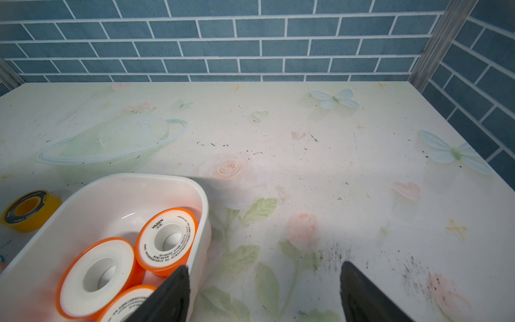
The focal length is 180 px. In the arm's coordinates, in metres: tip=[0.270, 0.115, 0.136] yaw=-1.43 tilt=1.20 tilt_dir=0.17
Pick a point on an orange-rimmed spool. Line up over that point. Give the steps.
Orange-rimmed spool: pixel (131, 299)
Going straight down, the gripper lands at: (268, 307)
Gap right in the image ≈ -0.130 m
Gap up in the image ≈ 0.001 m
Image right, in the arm's axes = (cos(yaw), sin(yaw)) = (cos(-1.43), sin(-1.43)) = (0.140, -0.990)
Image up, in the arm's axes = (-sin(yaw), cos(yaw)) = (0.990, 0.140)
Move = gap right × image right + gap up × image up = -0.130 × (0.140, -0.990) + 0.001 × (0.990, 0.140) = (-0.017, 0.129) m
New position = tip + move = (0.270, 0.115) + (-0.017, 0.129) = (0.253, 0.244) m
Length of the move = √((-0.017)² + 0.129²) = 0.130 m
Lined up to begin with (within 0.02 m)? 0.130 ≥ 0.02, so no
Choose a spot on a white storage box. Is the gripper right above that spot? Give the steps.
White storage box: pixel (110, 209)
Going straight down, the gripper lands at: (268, 307)
Gap right in the image ≈ -0.211 m
Gap up in the image ≈ 0.097 m
Image right, in the arm's axes = (cos(yaw), sin(yaw)) = (cos(-1.43), sin(-1.43)) = (0.140, -0.990)
Image up, in the arm's axes = (-sin(yaw), cos(yaw)) = (0.990, 0.140)
Move = gap right × image right + gap up × image up = -0.211 × (0.140, -0.990) + 0.097 × (0.990, 0.140) = (0.066, 0.222) m
New position = tip + move = (0.270, 0.115) + (0.066, 0.222) = (0.336, 0.337) m
Length of the move = √(0.066² + 0.222²) = 0.232 m
Lined up (within 0.02 m)? 0.232 ≥ 0.02, so no
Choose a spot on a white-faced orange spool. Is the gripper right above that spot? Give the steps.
White-faced orange spool: pixel (167, 235)
Going straight down, the gripper lands at: (268, 307)
Gap right in the image ≈ -0.125 m
Gap up in the image ≈ 0.066 m
Image right, in the arm's axes = (cos(yaw), sin(yaw)) = (cos(-1.43), sin(-1.43)) = (0.140, -0.990)
Image up, in the arm's axes = (-sin(yaw), cos(yaw)) = (0.990, 0.140)
Move = gap right × image right + gap up × image up = -0.125 × (0.140, -0.990) + 0.066 × (0.990, 0.140) = (0.048, 0.133) m
New position = tip + move = (0.270, 0.115) + (0.048, 0.133) = (0.318, 0.248) m
Length of the move = √(0.048² + 0.133²) = 0.141 m
Lined up (within 0.02 m)? 0.141 ≥ 0.02, so no
